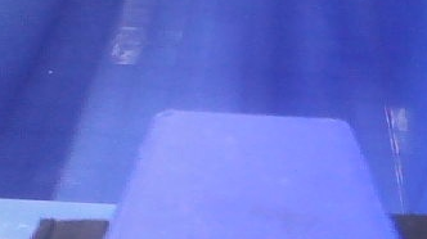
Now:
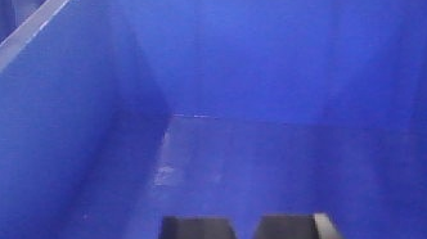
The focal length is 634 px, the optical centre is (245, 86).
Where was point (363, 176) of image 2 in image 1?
[320, 31]
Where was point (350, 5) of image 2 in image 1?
out of view
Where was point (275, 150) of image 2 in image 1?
[236, 9]
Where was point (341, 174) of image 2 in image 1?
[299, 29]
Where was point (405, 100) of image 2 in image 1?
out of view
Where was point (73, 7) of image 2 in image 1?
out of view
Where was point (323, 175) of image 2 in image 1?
[282, 31]
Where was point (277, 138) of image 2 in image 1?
out of view
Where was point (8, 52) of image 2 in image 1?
out of view
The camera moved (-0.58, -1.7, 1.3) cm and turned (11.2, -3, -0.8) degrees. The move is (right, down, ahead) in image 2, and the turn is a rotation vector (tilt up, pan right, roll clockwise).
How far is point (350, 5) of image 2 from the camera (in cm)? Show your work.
Match in image 1: out of view, so can't triangulate
Depth: about 62.1 cm
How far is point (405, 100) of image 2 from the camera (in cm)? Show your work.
Match in image 1: out of view, so can't triangulate
Depth: about 65.5 cm
